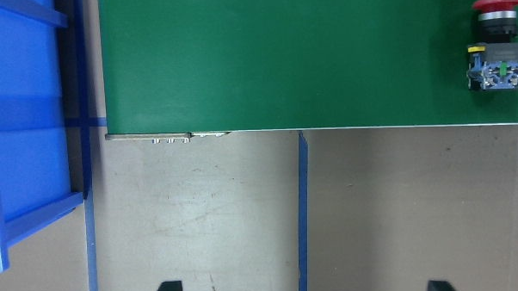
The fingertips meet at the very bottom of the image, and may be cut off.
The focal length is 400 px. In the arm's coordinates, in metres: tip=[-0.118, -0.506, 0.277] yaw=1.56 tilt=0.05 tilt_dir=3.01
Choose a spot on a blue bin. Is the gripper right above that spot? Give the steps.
Blue bin: at (37, 197)
Going straight down, the gripper lands at: (289, 181)
Error right in the image: about -0.240 m
Error up in the image: about 0.001 m
Image right, in the arm's axes = (cos(yaw), sin(yaw)) = (cos(1.56), sin(1.56)) = (0.011, 1.000)
Image up, in the arm's axes = (-sin(yaw), cos(yaw)) = (-1.000, 0.011)
Move = error right * image right + error up * image up = -0.240 * (0.011, 1.000) + 0.001 * (-1.000, 0.011) = (-0.004, -0.240) m
New position = tip + move = (-0.118, -0.506) + (-0.004, -0.240) = (-0.122, -0.746) m
Distance to move = sqrt((-0.004)^2 + (-0.240)^2) = 0.240 m
Lined up (within 0.02 m)? 0.240 >= 0.02, so no
